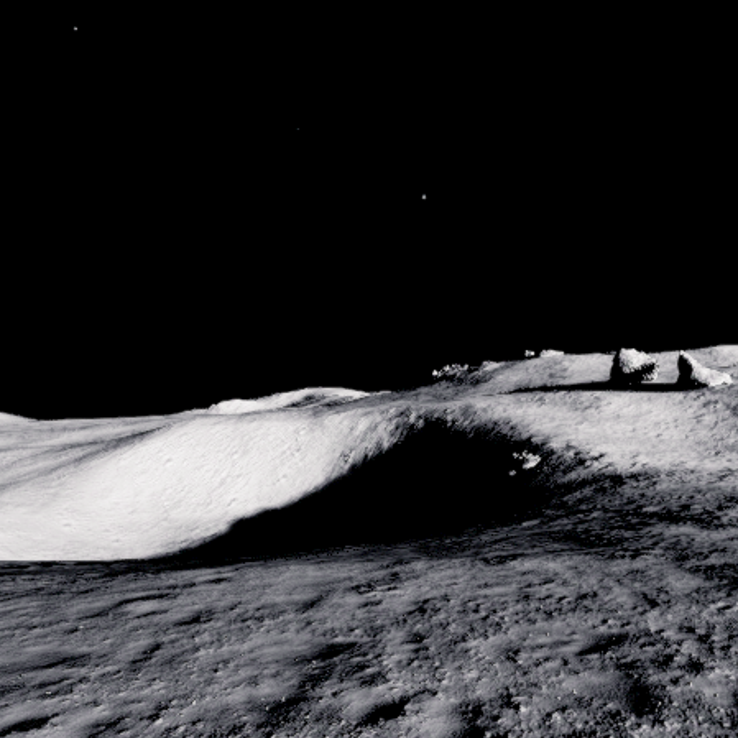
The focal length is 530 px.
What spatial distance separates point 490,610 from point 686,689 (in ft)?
11.4

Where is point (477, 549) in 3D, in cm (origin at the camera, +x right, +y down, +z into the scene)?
(313, 536, 1571)

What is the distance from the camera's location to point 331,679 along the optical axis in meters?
6.86

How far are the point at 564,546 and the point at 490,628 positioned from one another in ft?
27.2

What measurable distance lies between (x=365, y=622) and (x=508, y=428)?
65978mm

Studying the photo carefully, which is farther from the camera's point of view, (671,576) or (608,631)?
(671,576)

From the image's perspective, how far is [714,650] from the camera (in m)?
7.59

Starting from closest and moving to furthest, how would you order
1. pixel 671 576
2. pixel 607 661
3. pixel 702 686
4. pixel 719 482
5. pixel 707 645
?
pixel 702 686, pixel 607 661, pixel 707 645, pixel 671 576, pixel 719 482

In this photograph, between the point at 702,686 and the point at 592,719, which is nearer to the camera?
the point at 592,719

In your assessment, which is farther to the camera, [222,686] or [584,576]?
[584,576]

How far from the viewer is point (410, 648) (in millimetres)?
7856

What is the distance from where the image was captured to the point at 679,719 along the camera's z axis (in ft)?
19.0

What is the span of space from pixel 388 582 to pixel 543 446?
52.4 meters

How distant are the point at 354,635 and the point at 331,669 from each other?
1.32 m

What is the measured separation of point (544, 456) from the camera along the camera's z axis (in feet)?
183

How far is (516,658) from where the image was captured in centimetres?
744

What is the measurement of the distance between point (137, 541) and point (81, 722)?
8042 cm

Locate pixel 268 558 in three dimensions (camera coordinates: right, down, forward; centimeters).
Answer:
(-331, 619, 1695)

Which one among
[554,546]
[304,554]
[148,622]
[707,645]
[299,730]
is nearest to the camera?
[299,730]

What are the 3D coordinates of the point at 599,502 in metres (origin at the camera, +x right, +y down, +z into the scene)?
(13.35, 7.88, 31.75)

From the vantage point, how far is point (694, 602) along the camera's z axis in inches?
382

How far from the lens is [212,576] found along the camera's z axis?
12618 millimetres

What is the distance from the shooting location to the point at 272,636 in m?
8.45
